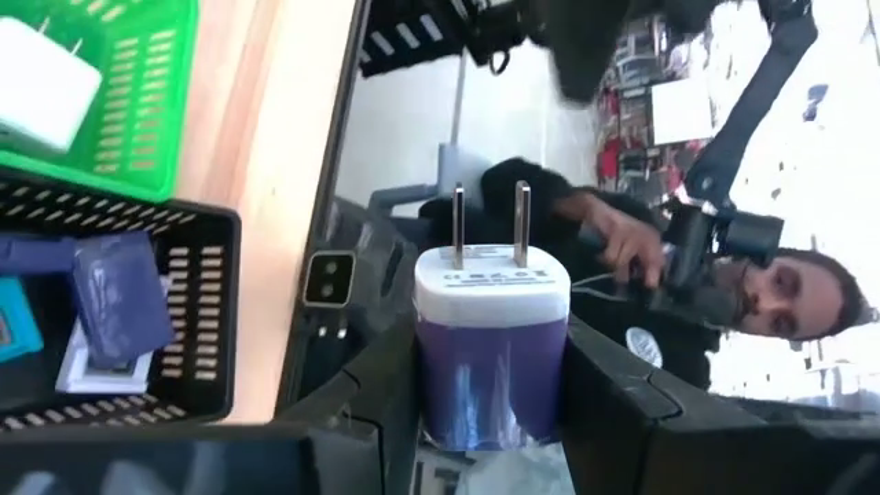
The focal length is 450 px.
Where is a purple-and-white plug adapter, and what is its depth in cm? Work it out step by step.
Location: (491, 337)
Endpoints: (417, 316), (567, 316)
Size in the image = 567 - 417 = 150 px
Actual size: about 2.8 cm
Distance = focal length * actual size / size in the image = 450 * 2.8 / 150 = 8.4 cm
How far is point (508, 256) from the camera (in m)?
0.095
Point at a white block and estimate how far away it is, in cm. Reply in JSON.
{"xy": [41, 88], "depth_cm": 19.0}
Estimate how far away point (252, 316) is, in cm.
31.4
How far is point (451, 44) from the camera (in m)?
0.656
